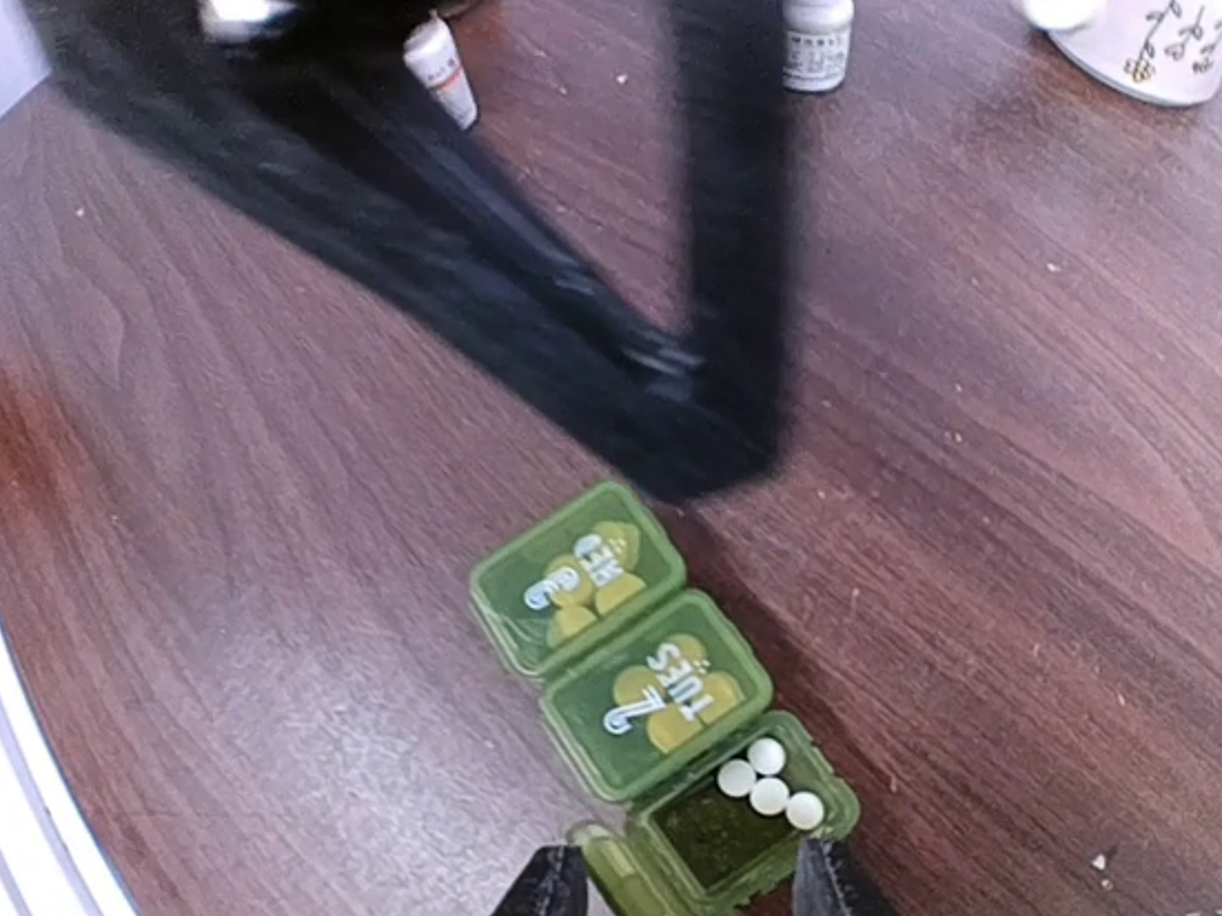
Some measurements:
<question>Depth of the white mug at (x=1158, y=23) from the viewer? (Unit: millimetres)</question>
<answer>It's about 198 millimetres away.</answer>
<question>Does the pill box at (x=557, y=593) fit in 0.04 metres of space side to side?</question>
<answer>yes</answer>
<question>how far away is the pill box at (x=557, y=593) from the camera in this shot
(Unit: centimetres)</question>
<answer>Approximately 14.7 centimetres.</answer>
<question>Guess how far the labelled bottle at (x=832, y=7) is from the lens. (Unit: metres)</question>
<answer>Around 0.205 metres.</answer>
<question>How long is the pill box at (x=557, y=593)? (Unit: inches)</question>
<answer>1.6 inches, roughly.</answer>
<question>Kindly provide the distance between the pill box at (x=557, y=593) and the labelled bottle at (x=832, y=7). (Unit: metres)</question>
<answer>It comes to 0.197 metres.</answer>
